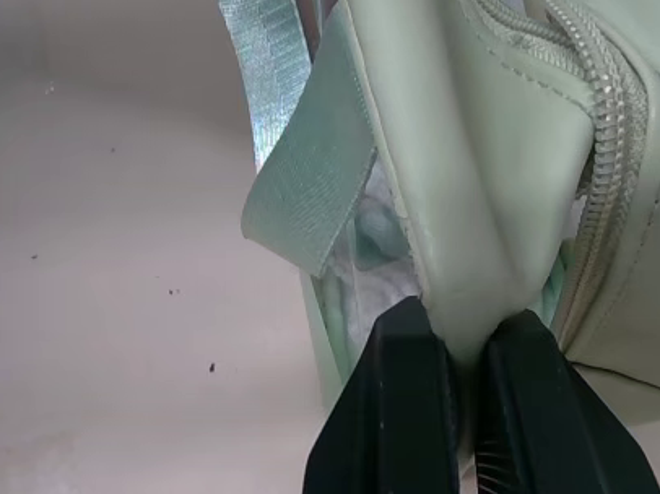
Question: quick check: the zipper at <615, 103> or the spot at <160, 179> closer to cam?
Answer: the zipper at <615, 103>

